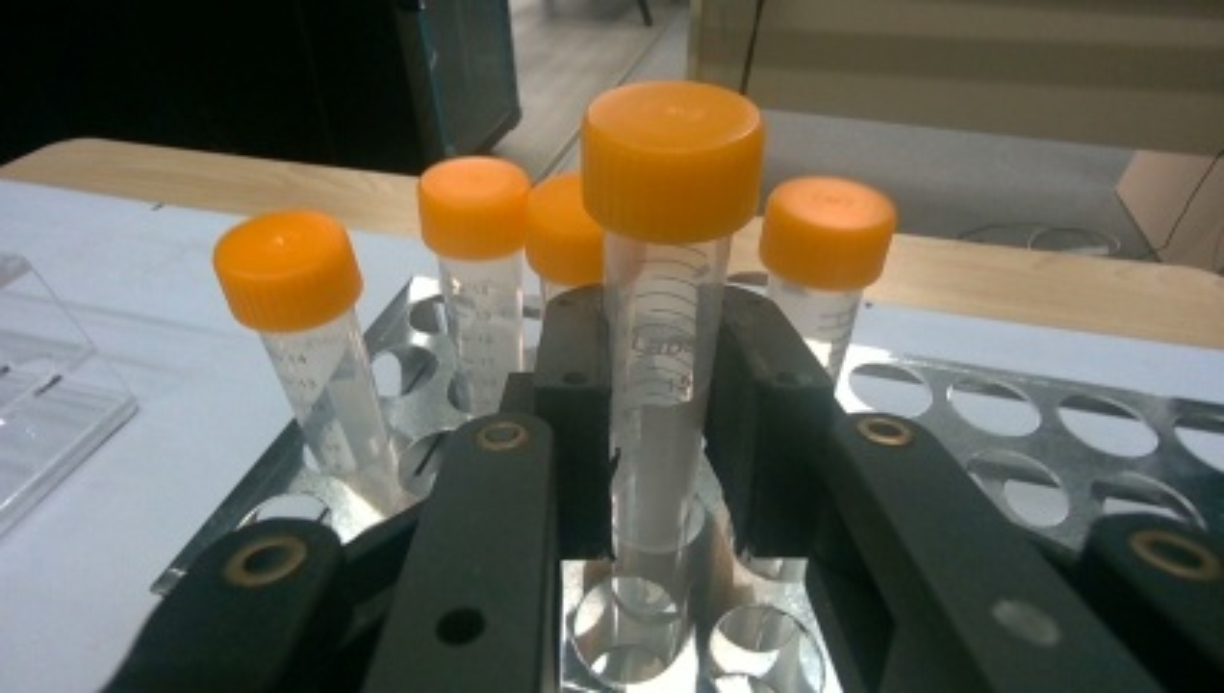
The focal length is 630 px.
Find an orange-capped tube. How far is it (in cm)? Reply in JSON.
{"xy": [829, 218], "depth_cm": 9.9}
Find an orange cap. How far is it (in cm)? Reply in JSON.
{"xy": [674, 134], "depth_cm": 6.1}
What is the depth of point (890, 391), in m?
0.15
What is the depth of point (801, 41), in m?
1.25
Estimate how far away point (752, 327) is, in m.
0.09
